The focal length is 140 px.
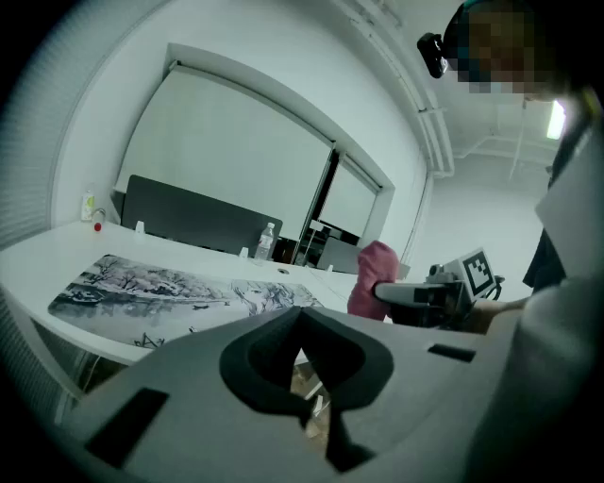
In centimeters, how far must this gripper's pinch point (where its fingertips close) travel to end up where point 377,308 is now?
14.5

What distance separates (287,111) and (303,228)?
2.871 ft

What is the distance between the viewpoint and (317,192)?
109.3 centimetres

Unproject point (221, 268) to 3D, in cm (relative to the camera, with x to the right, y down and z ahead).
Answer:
(-33.0, 12.2, 53.6)

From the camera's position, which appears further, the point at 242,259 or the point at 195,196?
the point at 242,259

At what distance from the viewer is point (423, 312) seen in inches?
6.04

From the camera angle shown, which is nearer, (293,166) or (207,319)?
(207,319)

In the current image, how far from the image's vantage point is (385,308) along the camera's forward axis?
0.619 feet

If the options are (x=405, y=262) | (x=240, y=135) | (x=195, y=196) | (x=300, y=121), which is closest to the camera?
(x=195, y=196)

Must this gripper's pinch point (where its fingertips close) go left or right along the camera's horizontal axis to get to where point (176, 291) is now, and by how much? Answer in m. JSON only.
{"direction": "left", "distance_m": 0.351}

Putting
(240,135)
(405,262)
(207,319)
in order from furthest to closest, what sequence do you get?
1. (405,262)
2. (240,135)
3. (207,319)

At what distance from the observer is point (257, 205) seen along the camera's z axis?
34.82 inches

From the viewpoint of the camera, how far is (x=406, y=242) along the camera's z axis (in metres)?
2.03

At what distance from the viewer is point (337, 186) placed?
124.2 cm

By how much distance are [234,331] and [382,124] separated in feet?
5.92

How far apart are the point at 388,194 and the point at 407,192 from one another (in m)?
0.48

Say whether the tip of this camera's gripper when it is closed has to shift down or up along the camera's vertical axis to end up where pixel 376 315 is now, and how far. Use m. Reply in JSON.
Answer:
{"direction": "down", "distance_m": 0.066}

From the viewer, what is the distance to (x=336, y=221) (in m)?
1.34

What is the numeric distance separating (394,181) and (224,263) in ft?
5.86

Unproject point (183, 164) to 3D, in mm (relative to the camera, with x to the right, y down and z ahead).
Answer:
(-652, -412, 601)

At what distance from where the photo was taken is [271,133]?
790mm

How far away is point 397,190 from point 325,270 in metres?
1.33

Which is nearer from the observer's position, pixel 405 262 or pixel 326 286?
pixel 326 286

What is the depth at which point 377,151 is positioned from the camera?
1120 millimetres

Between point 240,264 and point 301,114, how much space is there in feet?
3.54

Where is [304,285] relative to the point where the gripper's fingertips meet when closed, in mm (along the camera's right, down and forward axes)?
(6, 176, 572)

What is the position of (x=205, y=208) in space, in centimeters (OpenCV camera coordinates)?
(-44.4, -13.9, 57.8)
